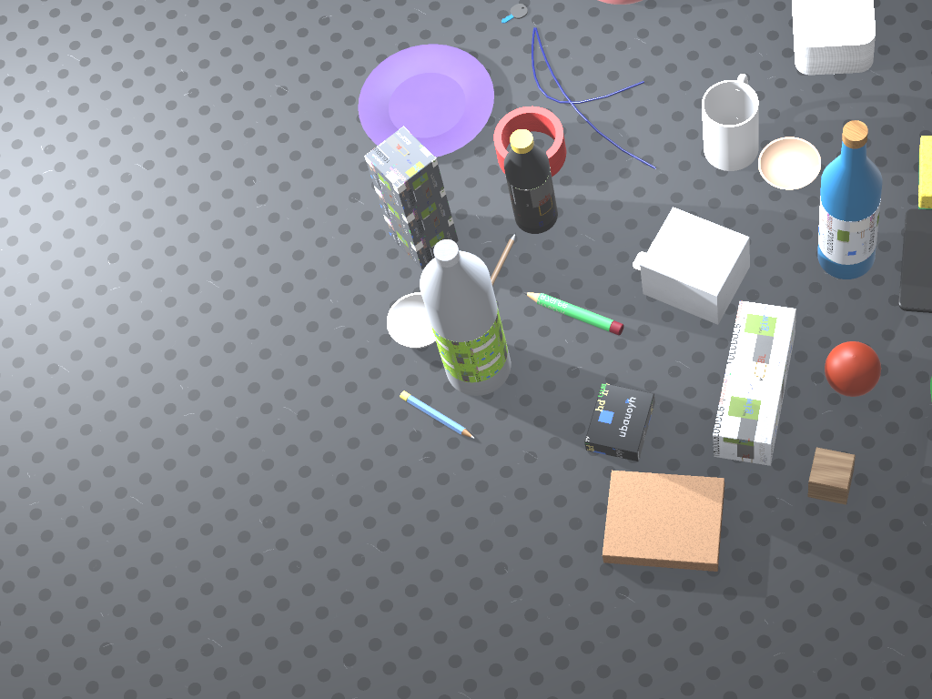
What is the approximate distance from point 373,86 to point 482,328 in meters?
0.547

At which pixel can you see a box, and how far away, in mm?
(411, 196), 2614 mm

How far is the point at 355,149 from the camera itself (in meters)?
2.870

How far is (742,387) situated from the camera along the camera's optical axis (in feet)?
8.352

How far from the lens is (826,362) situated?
2.565 metres

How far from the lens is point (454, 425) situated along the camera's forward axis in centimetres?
263.7

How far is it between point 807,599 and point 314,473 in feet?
2.164

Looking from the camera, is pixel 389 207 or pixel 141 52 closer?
pixel 389 207

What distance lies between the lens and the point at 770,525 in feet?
8.288

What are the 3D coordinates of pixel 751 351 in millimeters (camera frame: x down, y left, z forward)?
(3, -365, 2567)

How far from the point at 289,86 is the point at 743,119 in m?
0.664

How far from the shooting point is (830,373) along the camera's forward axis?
2555 mm

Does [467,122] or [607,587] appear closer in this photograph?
[607,587]

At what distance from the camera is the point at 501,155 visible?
277.6 centimetres

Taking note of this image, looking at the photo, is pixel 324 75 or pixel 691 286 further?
pixel 324 75

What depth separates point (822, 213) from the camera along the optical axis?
257.1 centimetres

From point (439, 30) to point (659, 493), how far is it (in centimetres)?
82.0

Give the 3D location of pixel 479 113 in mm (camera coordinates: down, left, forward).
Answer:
(-336, -19, 2856)
